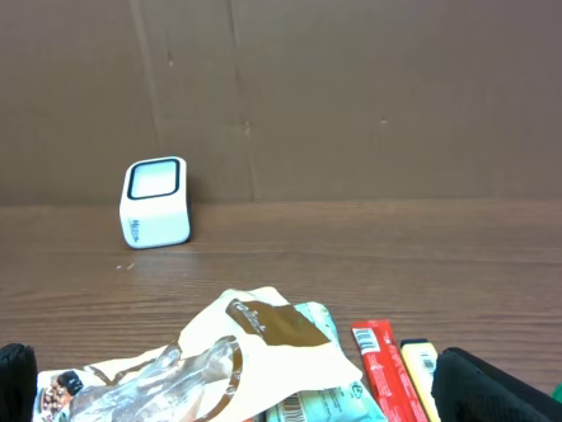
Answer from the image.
> The white barcode scanner: how wide?
91mm
> Taking depth into account, what's the distance between the white barcode scanner at 155,221 and the red stick pack at 378,361?
331mm
